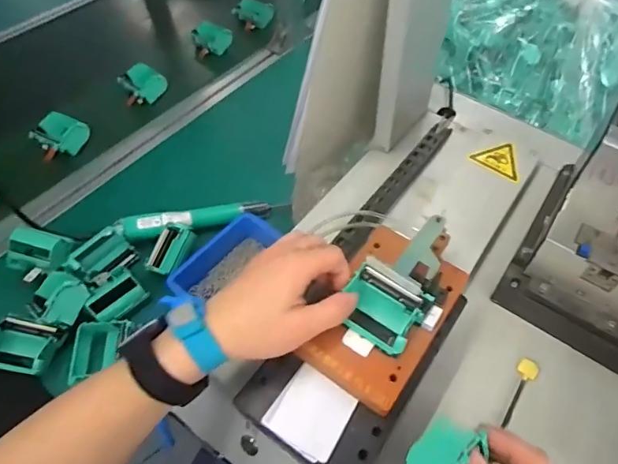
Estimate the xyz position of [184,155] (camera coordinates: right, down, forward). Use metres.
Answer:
(-0.231, -0.145, 0.870)

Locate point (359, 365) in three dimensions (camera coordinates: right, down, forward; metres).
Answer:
(0.043, 0.108, 0.359)

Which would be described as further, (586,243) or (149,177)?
(149,177)

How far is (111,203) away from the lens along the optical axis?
785 millimetres

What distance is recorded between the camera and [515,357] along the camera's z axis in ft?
1.468

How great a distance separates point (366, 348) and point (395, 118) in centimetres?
33.9

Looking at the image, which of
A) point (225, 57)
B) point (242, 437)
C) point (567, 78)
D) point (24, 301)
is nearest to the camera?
point (242, 437)

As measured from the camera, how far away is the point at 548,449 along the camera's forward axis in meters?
0.402

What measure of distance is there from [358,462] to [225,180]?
69.9 centimetres

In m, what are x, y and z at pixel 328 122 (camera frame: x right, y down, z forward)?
(0.029, -0.149, 0.600)

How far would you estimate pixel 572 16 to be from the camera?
0.827 metres

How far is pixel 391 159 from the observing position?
2.020 ft

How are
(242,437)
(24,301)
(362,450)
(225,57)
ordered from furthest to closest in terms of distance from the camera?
(225,57) → (24,301) → (242,437) → (362,450)

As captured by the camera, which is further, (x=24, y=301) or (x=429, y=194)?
(x=24, y=301)

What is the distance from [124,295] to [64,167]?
31.7cm

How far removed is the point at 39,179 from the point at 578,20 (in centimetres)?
103.3

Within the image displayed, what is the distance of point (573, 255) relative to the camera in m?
0.395

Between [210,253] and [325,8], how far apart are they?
34.0cm

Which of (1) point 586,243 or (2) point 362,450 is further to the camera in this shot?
(1) point 586,243

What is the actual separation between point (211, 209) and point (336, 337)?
0.386 meters

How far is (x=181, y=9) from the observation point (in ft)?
3.844

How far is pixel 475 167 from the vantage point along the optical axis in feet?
1.834

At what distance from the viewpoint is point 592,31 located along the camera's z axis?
0.790m
